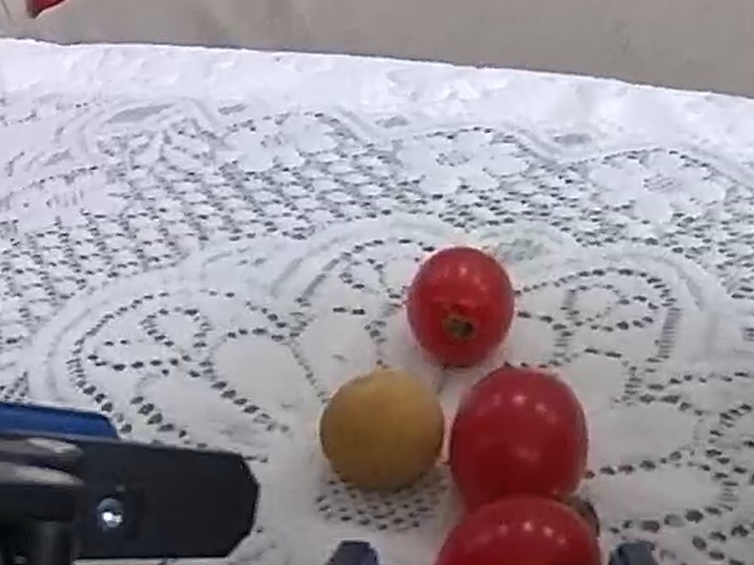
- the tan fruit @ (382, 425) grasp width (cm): 2.8
